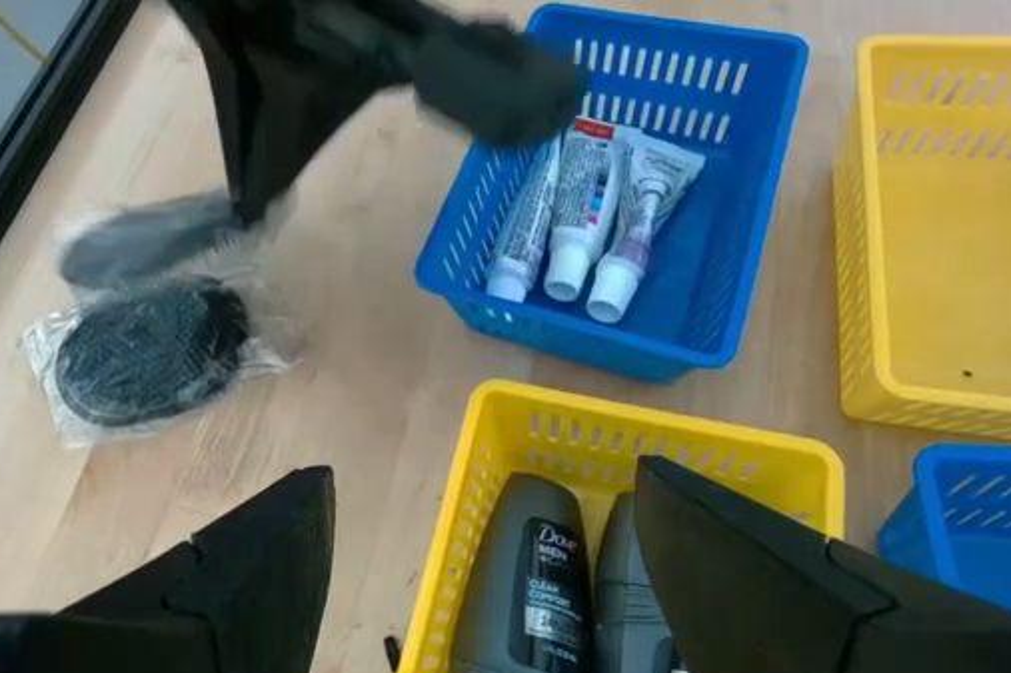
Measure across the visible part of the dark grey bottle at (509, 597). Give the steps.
Real size ≈ 4.0 cm
Edge pixels: (466, 594), (587, 605)
Size in pixels = √((587 - 466)² + (605 - 594)²) = 121 px
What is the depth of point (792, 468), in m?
0.198
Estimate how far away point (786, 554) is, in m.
0.070
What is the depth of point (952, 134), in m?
0.269
